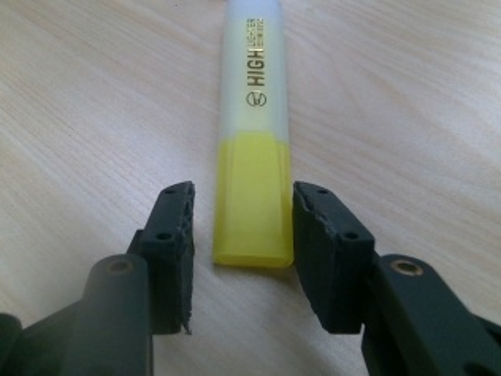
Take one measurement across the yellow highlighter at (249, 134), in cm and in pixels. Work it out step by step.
Actual size ≈ 2.4 cm
Opposite edges: (219, 134), (287, 134)
Apparent size = 287 − 219 = 68 px
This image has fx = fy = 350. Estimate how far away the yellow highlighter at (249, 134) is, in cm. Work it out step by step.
Depth = focal length × actual size / apparent size = 350 × 2.4 / 68 = 12.4 cm
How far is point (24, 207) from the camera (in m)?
0.119
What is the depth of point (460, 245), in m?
0.112
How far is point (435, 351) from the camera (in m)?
0.048
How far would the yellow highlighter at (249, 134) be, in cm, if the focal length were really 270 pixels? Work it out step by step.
Depth = focal length × actual size / apparent size = 270 × 2.4 / 68 = 9.5 cm
